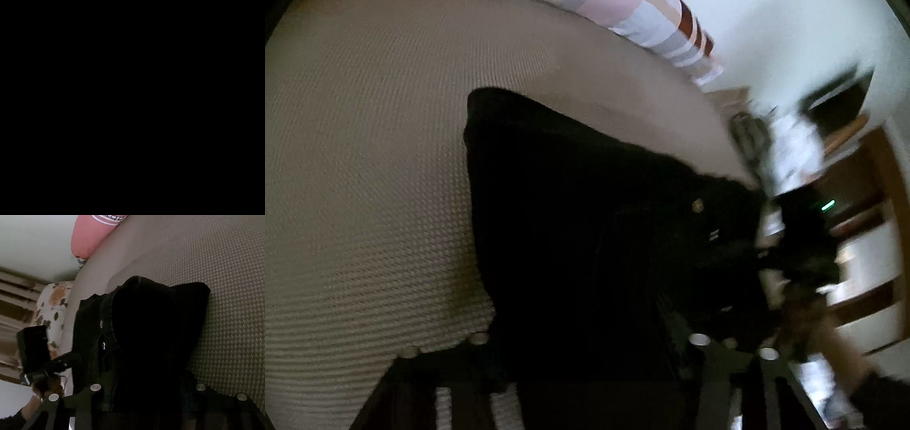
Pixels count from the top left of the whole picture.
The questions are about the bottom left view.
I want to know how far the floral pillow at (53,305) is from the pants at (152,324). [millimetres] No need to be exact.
900mm
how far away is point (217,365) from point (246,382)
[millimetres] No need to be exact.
26mm
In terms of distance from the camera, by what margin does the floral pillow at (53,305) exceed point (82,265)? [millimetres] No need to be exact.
130mm
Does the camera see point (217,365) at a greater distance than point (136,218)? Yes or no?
no
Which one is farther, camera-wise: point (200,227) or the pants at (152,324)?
point (200,227)
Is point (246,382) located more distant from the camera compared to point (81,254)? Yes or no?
no
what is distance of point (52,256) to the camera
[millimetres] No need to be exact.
746mm
